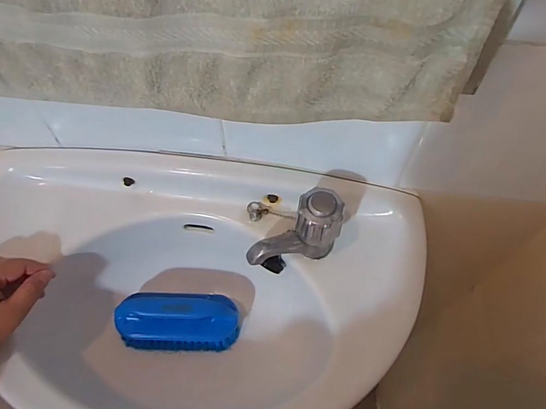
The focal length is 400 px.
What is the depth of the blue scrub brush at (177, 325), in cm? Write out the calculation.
Opposite edges: (114, 320), (239, 323)
True size across the line of sight ≈ 15.5 cm
Size in pixels = √((239 - 114)² + (323 - 320)²) = 125 px
Depth = focal length × true size / size in pixels = 400 × 15.5 / 125 = 49.6 cm
